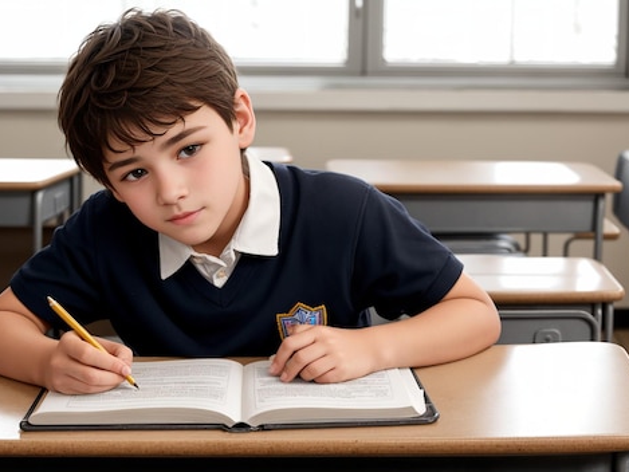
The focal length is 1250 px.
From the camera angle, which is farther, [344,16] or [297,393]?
[344,16]

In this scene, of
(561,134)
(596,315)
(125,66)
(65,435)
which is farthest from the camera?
(561,134)

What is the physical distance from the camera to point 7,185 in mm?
3639

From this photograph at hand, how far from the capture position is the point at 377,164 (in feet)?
13.3

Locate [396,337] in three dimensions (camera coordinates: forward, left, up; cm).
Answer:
(149, -10, -12)

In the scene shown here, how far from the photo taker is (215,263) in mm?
1607

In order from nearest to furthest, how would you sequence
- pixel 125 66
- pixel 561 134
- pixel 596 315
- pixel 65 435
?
pixel 65 435 → pixel 125 66 → pixel 596 315 → pixel 561 134

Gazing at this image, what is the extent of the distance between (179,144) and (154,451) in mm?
389

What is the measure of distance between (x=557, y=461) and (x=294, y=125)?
3.64 metres

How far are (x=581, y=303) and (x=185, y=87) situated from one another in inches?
41.8

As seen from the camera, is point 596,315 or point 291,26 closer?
point 596,315

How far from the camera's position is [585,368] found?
4.89 feet

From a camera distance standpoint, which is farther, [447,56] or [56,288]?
[447,56]

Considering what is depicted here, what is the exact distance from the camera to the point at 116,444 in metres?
1.21

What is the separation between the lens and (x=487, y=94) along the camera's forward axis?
15.8 feet

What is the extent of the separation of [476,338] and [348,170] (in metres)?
2.30

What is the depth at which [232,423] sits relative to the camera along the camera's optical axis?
1.24m

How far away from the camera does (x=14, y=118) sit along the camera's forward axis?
488cm

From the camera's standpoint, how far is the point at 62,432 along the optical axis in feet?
4.10

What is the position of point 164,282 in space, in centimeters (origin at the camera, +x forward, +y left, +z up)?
(162, 20, -6)

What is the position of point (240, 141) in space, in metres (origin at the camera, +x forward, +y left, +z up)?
(1.59, 0.09, 0.12)

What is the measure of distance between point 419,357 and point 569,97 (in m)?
3.47

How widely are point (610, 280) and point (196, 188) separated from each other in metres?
1.15
